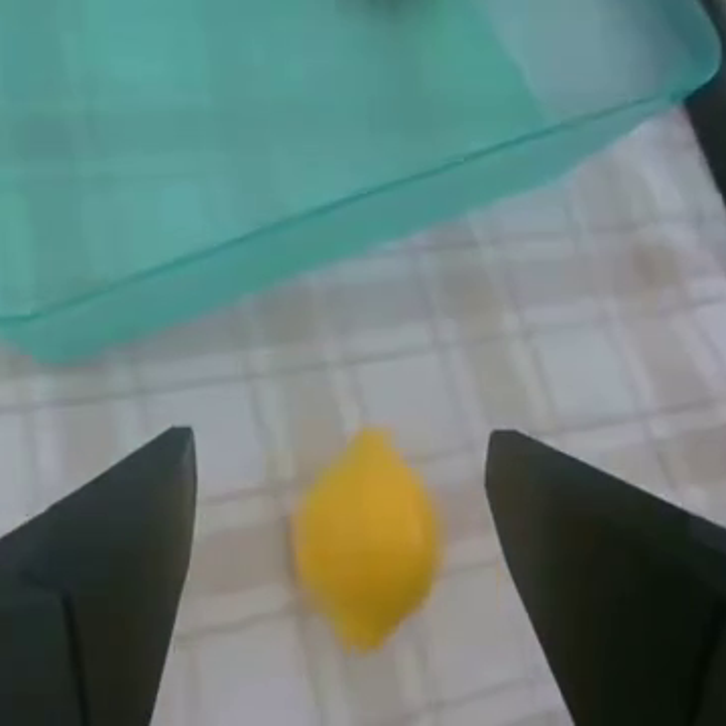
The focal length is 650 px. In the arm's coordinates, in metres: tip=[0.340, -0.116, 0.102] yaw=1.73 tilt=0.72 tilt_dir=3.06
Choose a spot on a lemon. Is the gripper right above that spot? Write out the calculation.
Lemon: pixel (366, 533)
Where the gripper would land: (232, 520)
Error right in the picture ~ 0.030 m
Error up in the picture ~ -0.006 m
Picture right, in the arm's axes = (cos(yaw), sin(yaw)) = (cos(1.73), sin(1.73)) = (-0.159, 0.987)
Picture up, in the arm's axes = (-sin(yaw), cos(yaw)) = (-0.987, -0.159)
Move = error right * picture right + error up * picture up = 0.030 * (-0.159, 0.987) + (-0.006) * (-0.987, -0.159) = (0.001, 0.031) m
Target = tip + move = (0.340, -0.116) + (0.001, 0.031) = (0.341, -0.085) m
Distance to move = sqrt(0.001**2 + 0.031**2) = 0.031 m
Lined up (within 0.02 m)? 0.031 >= 0.02, so no
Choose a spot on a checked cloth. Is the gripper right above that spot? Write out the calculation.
Checked cloth: pixel (573, 345)
Where the gripper would land: (232, 520)
Error right in the picture ~ 0.131 m
Error up in the picture ~ 0.068 m
Picture right, in the arm's axes = (cos(yaw), sin(yaw)) = (cos(1.73), sin(1.73)) = (-0.159, 0.987)
Picture up, in the arm's axes = (-sin(yaw), cos(yaw)) = (-0.987, -0.159)
Move = error right * picture right + error up * picture up = 0.131 * (-0.159, 0.987) + 0.068 * (-0.987, -0.159) = (-0.088, 0.118) m
Target = tip + move = (0.340, -0.116) + (-0.088, 0.118) = (0.252, 0.002) m
Distance to move = sqrt((-0.088)**2 + 0.118**2) = 0.147 m
Lined up (within 0.02 m)? 0.147 >= 0.02, so no
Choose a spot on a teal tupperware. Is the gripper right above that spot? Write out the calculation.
Teal tupperware: pixel (228, 140)
Where the gripper would land: (232, 520)
Error right in the picture ~ -0.006 m
Error up in the picture ~ 0.139 m
Picture right, in the arm's axes = (cos(yaw), sin(yaw)) = (cos(1.73), sin(1.73)) = (-0.159, 0.987)
Picture up, in the arm's axes = (-sin(yaw), cos(yaw)) = (-0.987, -0.159)
Move = error right * picture right + error up * picture up = -0.006 * (-0.159, 0.987) + 0.139 * (-0.987, -0.159) = (-0.136, -0.028) m
Target = tip + move = (0.340, -0.116) + (-0.136, -0.028) = (0.204, -0.144) m
Distance to move = sqrt((-0.136)**2 + (-0.028)**2) = 0.139 m
Lined up (within 0.02 m)? 0.139 >= 0.02, so no
